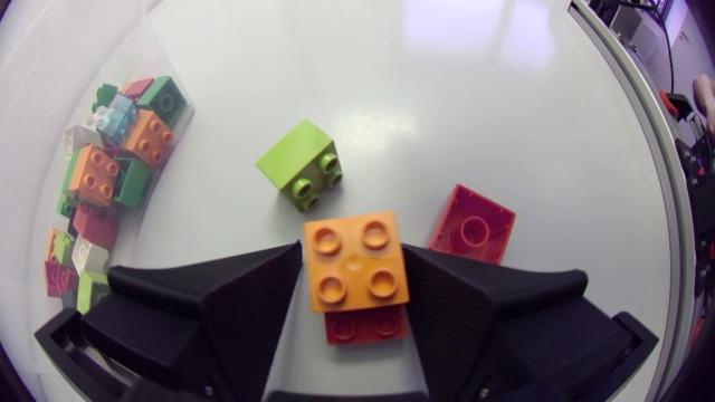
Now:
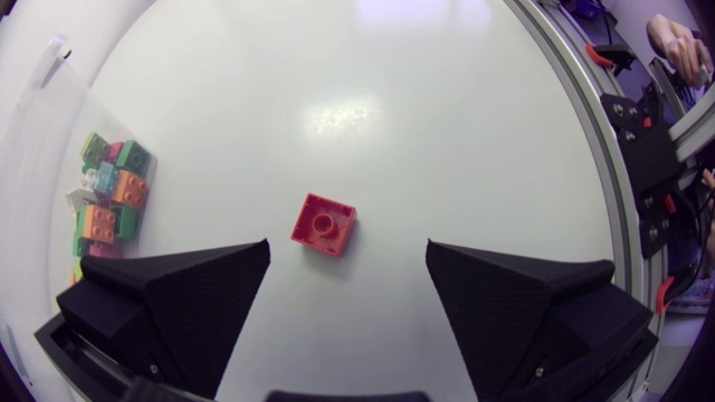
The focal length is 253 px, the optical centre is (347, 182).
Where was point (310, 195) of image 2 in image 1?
[459, 187]
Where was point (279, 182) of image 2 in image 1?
[389, 165]
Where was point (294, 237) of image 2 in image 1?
[432, 246]
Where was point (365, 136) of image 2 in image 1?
[497, 131]
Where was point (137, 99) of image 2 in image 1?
[181, 45]
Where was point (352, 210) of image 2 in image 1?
[509, 216]
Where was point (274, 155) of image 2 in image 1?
[381, 128]
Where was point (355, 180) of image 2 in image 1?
[490, 180]
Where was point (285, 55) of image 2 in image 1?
[387, 23]
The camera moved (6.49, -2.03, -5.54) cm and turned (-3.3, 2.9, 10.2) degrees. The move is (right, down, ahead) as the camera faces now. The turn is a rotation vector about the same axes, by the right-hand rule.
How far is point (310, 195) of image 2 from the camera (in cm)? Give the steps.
In image 1: (459, 187)
Lens distortion: too large to triangulate
Depth by eye ≈ 15.8 cm
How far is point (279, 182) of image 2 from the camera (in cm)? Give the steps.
In image 1: (389, 165)
Lens distortion: small
Corrected for the turn = (389, 165) rotated by (3.3, -2.9, -10.2) degrees = (371, 144)
Shift in x = 371 - 279 = 92 px
Pixels from centre = 371 - 347 = 24 px
Depth = (focal length · move right - pixels from centre · move ahead) / shift = (253 · 6.49 - 24 · (-5.54)) / 92 = (1641.97 - (-132.96)) / 92 = 1774.93 / 92 = 19.3 cm
